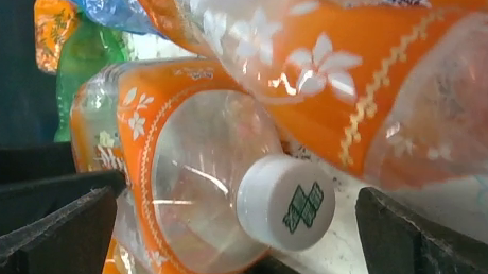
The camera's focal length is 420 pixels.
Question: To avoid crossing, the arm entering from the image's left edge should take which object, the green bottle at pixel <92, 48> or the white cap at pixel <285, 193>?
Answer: The green bottle

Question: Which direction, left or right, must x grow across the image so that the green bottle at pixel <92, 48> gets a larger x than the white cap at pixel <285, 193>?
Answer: Left

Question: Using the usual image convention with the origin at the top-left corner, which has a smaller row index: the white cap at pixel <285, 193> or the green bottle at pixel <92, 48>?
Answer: The green bottle

